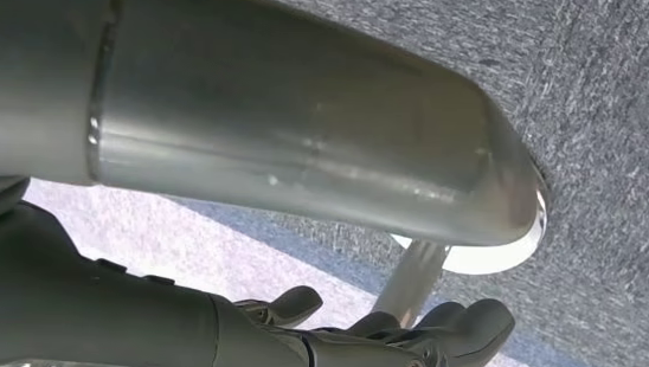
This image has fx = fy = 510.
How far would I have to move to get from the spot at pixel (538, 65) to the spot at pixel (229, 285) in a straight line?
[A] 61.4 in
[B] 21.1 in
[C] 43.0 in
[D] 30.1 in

[C]

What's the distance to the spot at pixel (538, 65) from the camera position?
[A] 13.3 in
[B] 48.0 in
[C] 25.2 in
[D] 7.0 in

[C]

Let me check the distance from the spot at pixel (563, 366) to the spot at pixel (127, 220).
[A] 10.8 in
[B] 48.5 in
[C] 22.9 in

[B]

